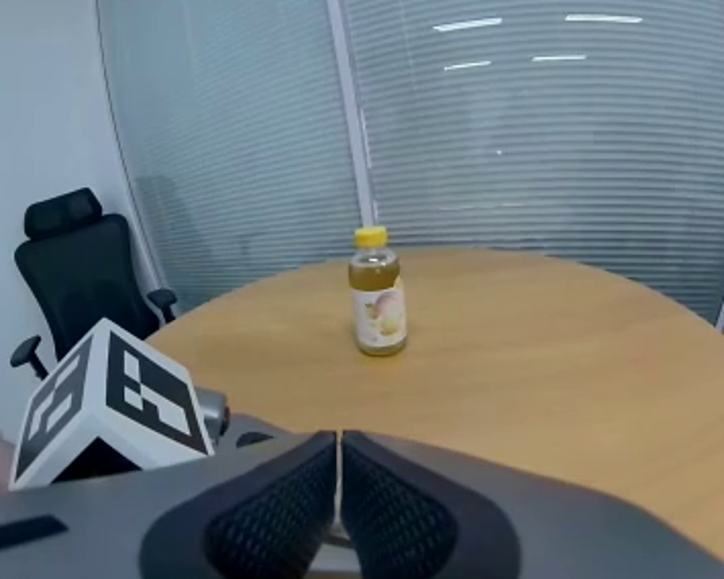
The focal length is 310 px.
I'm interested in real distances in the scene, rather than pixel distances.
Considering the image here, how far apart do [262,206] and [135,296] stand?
30.62 inches

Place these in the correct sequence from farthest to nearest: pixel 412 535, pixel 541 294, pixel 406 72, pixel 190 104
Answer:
pixel 190 104, pixel 406 72, pixel 541 294, pixel 412 535

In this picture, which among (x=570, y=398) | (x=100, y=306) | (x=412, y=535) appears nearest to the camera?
(x=412, y=535)

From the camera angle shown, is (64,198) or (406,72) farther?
(64,198)

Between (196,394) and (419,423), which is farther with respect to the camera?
(419,423)

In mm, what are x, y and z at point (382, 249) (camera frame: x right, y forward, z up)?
(25, 377, 49)

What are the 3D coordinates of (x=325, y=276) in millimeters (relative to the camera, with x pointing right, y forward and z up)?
(-89, 748, 32)

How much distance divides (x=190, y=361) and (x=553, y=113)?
3.079ft

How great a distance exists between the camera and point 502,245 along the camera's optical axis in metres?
0.80

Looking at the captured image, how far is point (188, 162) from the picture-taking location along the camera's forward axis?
0.99 meters

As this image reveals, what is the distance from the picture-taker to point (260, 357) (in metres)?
0.45

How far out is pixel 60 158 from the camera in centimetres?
96.2

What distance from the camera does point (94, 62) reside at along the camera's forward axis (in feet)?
2.92

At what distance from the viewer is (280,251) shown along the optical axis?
1.03 metres

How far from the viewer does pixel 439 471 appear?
0.07 metres

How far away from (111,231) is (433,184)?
1318 mm

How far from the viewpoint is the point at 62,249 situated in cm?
94.9

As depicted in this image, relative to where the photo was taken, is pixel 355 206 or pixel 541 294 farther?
pixel 355 206

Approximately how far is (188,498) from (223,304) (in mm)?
672

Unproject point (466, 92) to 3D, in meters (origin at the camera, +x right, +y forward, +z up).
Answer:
(0.264, 0.668, 0.482)

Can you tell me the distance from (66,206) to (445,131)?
4.878 ft

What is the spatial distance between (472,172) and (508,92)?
0.22 metres

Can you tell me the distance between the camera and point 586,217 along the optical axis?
699mm
